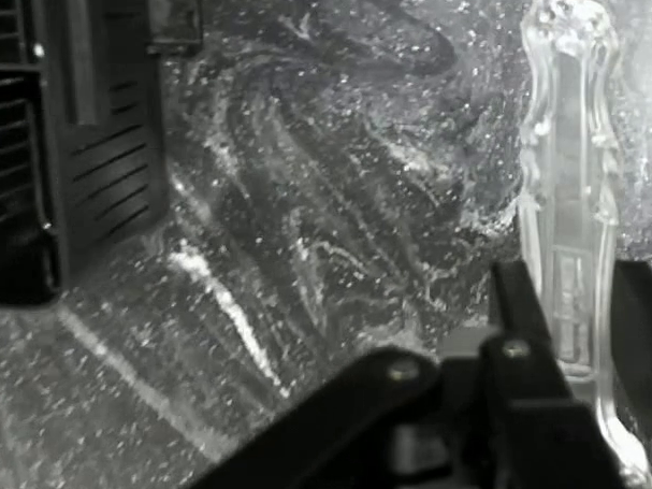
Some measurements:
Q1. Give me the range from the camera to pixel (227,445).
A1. Looks like 474 millimeters.

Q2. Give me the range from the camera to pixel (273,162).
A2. Looks like 418 millimeters.

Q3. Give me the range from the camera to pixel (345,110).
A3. Looks like 405 millimeters.

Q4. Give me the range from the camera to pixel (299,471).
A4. Looks like 98 millimeters.

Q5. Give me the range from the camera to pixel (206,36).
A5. Looks like 403 millimeters.

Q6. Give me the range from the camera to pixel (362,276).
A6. Looks like 431 millimeters.

